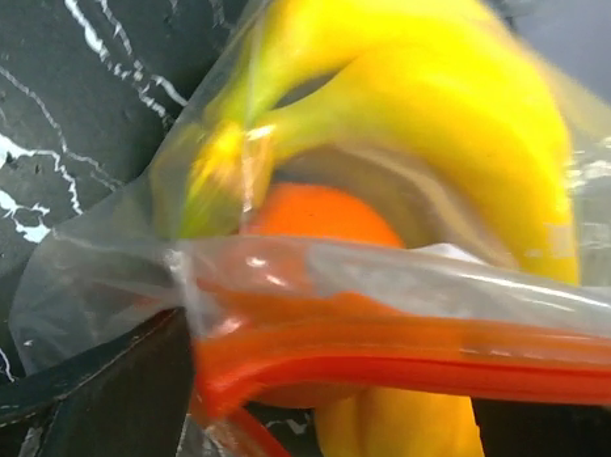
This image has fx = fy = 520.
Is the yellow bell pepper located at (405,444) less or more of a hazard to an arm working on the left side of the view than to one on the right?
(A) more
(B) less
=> B
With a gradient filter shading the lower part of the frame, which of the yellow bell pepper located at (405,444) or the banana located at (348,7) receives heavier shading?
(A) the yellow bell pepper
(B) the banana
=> A
